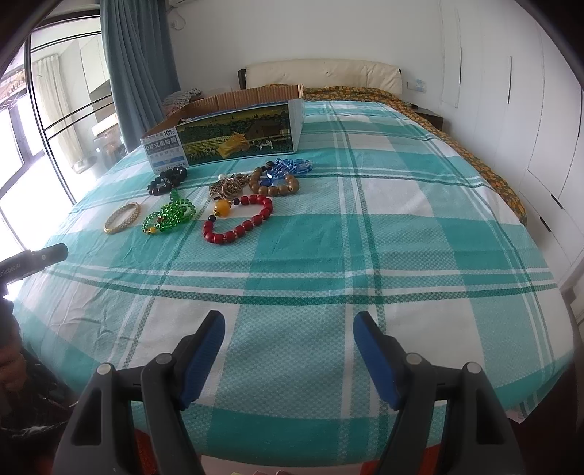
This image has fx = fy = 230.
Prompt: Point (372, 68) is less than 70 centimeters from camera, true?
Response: Nope.

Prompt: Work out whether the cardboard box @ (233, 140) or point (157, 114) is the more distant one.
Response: Point (157, 114).

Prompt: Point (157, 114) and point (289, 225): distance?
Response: 209.4 centimeters.

